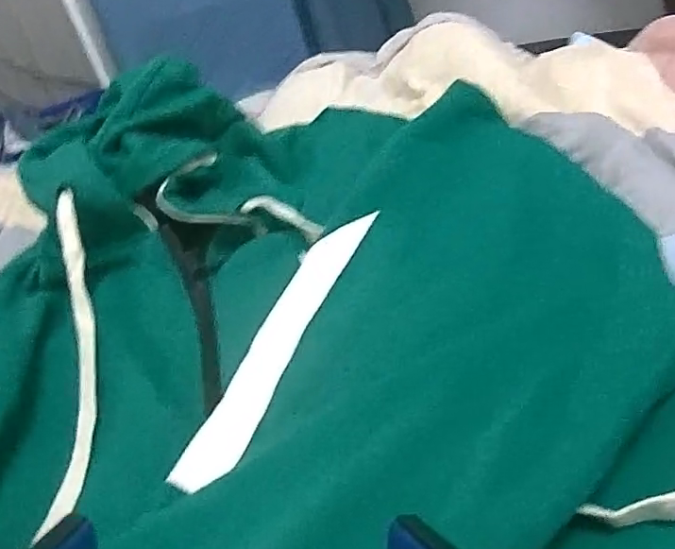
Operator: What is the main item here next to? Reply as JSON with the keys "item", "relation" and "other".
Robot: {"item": "green hoodie", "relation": "next to", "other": "rumpled cream and grey fabric"}
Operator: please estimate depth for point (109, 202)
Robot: 454 mm
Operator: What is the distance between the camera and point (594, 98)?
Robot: 540 mm
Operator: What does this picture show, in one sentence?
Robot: A green hooded sweatshirt with pale cords and a dark zipper lies spread out, with a white strip across its front and rumpled cream and grey fabric behind it.
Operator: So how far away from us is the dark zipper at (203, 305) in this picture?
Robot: 431 mm
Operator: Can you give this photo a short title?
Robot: Green hoodie with pale drawstrings
